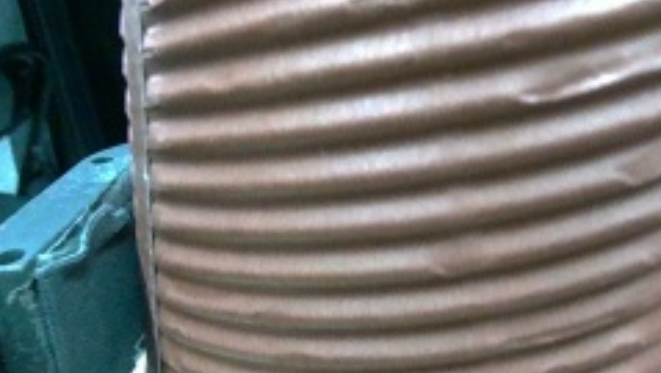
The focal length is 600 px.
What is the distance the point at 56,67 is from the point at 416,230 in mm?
1152

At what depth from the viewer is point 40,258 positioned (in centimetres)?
7.0

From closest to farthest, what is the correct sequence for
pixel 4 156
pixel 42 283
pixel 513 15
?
pixel 513 15 < pixel 42 283 < pixel 4 156

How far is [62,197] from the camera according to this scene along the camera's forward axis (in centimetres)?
8.4

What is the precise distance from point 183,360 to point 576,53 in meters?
0.054

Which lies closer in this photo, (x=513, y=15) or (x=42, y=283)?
(x=513, y=15)

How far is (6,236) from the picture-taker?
0.247 feet

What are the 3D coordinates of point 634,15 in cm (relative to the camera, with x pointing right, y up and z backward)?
(2.6, 1.5, -4.8)

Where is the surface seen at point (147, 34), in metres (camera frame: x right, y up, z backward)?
(-0.018, 0.015, -0.062)

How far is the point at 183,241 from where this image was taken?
2.59 inches

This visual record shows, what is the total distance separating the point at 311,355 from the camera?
0.204 ft

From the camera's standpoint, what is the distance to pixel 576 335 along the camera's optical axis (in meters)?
0.059

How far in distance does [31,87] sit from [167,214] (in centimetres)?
109.1

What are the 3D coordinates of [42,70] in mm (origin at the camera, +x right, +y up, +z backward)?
(-474, 193, -1031)

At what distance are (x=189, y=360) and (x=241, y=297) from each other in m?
0.013

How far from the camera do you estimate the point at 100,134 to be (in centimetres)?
120.2

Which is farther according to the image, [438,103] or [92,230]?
[92,230]

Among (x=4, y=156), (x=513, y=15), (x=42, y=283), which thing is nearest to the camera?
(x=513, y=15)

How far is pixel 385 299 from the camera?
2.30 inches

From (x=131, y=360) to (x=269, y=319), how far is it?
0.106ft

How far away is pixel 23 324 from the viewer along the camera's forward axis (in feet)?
0.230
